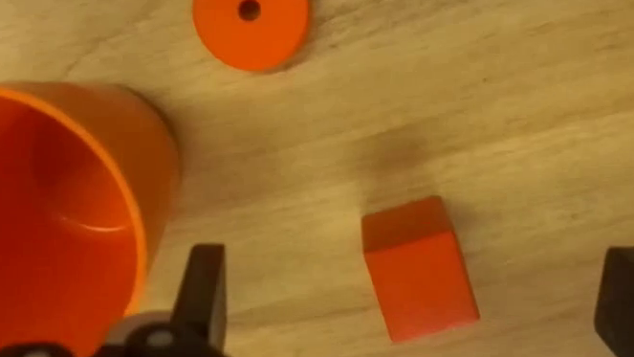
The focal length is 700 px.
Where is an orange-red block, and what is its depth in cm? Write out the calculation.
Pixel: (411, 246)
Opposite edges: (399, 207), (435, 332)
Apparent size = √((435 − 399)² + (332 − 207)²) = 130 px
Real size ≈ 4.2 cm
Distance from the camera = focal length × real size / apparent size = 700 × 4.2 / 130 = 22.6 cm
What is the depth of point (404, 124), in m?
0.23
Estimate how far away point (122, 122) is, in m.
0.19
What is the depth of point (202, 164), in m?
0.24
